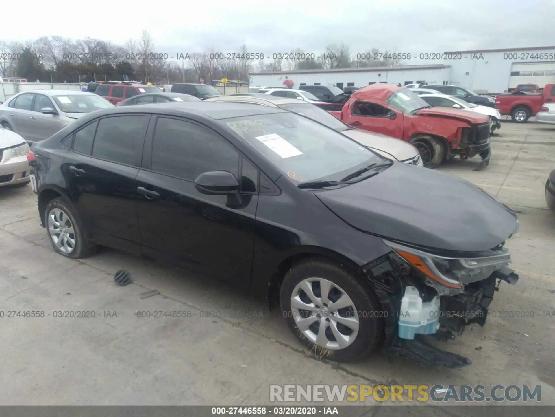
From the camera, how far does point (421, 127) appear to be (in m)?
8.98

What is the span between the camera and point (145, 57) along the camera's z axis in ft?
128

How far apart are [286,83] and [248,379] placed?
2869 centimetres

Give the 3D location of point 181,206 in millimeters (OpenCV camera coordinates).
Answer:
(-771, -17, 3314)

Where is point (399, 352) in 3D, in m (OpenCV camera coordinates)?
(0.78, 0.92, 2.67)

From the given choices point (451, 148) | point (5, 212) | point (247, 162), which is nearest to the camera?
point (247, 162)

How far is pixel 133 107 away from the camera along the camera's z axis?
153 inches

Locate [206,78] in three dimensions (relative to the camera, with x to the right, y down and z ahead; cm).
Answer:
(-837, -1520, 4866)

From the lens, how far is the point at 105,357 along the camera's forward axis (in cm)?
299

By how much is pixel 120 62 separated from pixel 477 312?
1852 inches

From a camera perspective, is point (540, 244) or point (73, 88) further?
point (73, 88)

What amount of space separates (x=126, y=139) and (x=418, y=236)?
270 centimetres

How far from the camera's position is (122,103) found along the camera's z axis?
44.5 ft

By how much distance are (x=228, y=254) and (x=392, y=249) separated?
127 cm

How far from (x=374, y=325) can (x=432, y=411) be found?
59 centimetres

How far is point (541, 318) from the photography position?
11.3 feet

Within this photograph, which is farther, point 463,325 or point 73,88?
point 73,88

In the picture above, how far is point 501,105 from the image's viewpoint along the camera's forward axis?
20.7m

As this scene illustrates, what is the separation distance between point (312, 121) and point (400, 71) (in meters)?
37.8

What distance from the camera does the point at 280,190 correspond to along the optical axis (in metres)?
2.91

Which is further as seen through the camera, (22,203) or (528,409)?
(22,203)

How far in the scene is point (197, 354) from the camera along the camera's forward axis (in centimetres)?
302

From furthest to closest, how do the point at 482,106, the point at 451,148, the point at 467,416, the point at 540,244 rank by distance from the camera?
the point at 482,106, the point at 451,148, the point at 540,244, the point at 467,416
